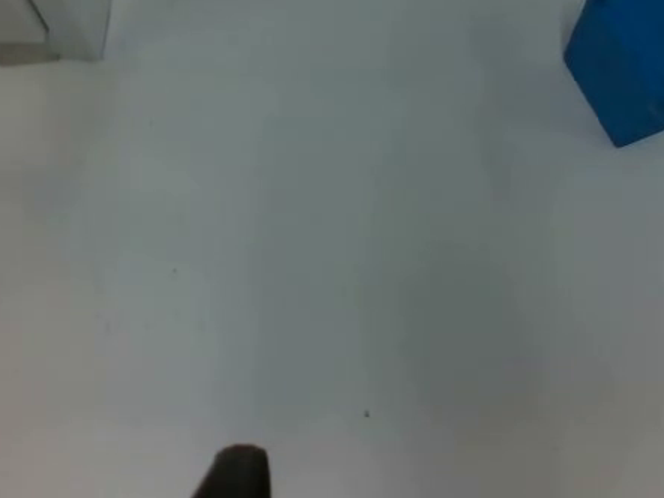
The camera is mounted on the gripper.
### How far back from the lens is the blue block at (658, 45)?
14.0 in

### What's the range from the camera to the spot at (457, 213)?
15.3 in

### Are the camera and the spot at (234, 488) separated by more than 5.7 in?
nope

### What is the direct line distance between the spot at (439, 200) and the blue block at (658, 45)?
4.1 in

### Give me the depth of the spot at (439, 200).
15.4 in

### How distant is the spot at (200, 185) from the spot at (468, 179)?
4.6 in

